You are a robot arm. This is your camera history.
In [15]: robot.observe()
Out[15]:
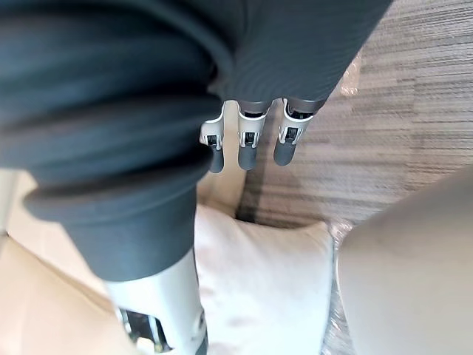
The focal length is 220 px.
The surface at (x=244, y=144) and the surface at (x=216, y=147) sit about 29 millimeters from each other.
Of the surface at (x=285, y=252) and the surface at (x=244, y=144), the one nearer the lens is the surface at (x=244, y=144).
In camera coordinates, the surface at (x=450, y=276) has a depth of 123 millimeters.
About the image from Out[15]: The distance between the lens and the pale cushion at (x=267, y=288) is 404 millimeters.
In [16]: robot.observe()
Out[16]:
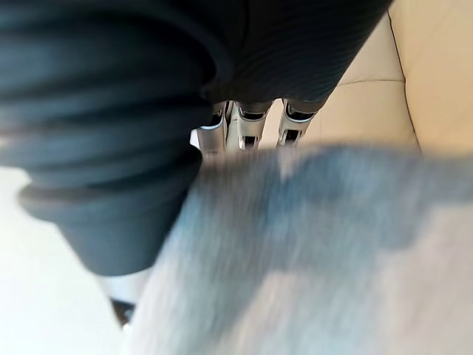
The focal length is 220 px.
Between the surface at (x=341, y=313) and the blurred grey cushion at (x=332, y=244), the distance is 21 millimeters.
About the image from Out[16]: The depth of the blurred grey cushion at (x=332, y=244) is 78 millimeters.
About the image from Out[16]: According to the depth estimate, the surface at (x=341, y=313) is 66 millimeters from the camera.
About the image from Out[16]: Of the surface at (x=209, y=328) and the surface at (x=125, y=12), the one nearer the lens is the surface at (x=125, y=12).
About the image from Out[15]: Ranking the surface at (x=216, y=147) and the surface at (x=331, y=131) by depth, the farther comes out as the surface at (x=331, y=131).
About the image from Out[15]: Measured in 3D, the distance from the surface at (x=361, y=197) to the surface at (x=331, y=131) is 182 millimeters.
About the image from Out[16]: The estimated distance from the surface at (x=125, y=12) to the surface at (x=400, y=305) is 99 millimeters.
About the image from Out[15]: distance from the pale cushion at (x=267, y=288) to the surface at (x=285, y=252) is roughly 86 millimeters
